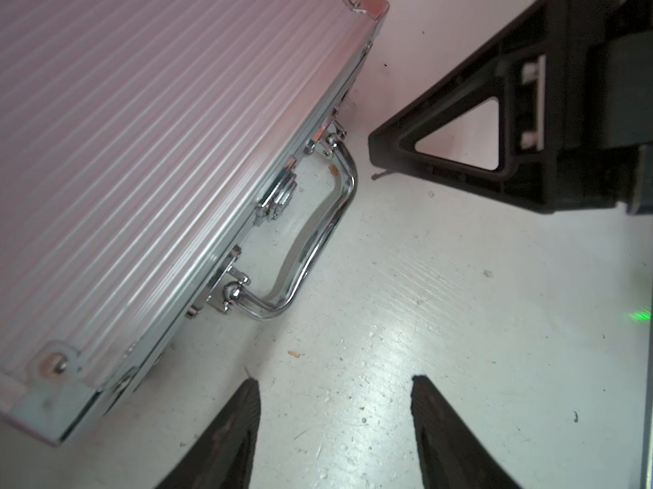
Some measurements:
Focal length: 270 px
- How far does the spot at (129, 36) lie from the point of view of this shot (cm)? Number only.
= 10.2
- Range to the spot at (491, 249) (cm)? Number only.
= 21.0
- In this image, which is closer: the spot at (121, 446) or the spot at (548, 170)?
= spot at (548, 170)
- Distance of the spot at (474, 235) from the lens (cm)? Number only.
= 20.7
